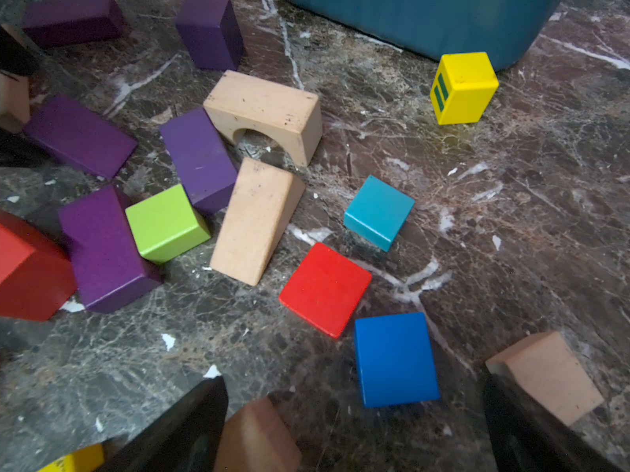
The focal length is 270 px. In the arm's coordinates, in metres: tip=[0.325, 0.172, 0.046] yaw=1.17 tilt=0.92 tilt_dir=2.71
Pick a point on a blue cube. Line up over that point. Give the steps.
Blue cube: pixel (395, 360)
Spot straight below the gripper: (349, 390)
Gap right in the picture ≈ 0.017 m
Gap up in the picture ≈ 0.011 m
Picture right, in the arm's axes = (cos(yaw), sin(yaw)) = (cos(1.17), sin(1.17)) = (0.390, 0.921)
Picture up, in the arm's axes = (-sin(yaw), cos(yaw)) = (-0.921, 0.390)
Move = gap right × picture right + gap up × picture up = 0.017 × (0.390, 0.921) + 0.011 × (-0.921, 0.390) = (-0.004, 0.020) m
Target = tip + move = (0.325, 0.172) + (-0.004, 0.020) = (0.321, 0.192) m
Length of the move = √((-0.004)² + 0.020²) = 0.02040 m
Lined up already (within 0.02 m)? 0.02040 ≥ 0.02, so no
